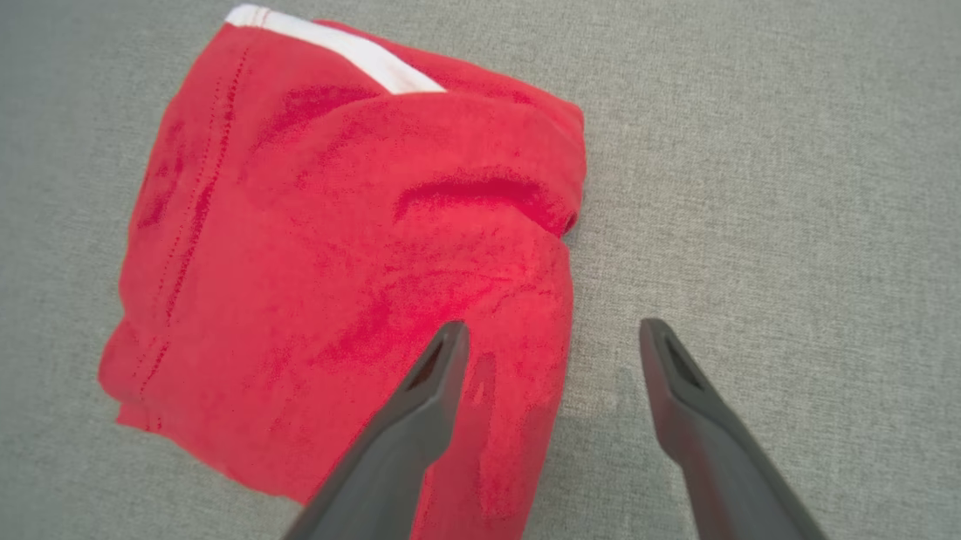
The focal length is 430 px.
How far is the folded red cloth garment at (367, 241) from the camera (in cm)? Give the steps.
Physical size ≈ 15.7 cm
Endpoints: (289, 498), (425, 52)
Apparent size = √((425 - 289)² + (498 - 52)²) = 466 px
Depth = focal length × physical size / apparent size = 430 × 15.7 / 466 = 14.5 cm
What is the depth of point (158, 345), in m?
0.141
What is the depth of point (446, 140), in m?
0.137
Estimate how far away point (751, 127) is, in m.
0.198
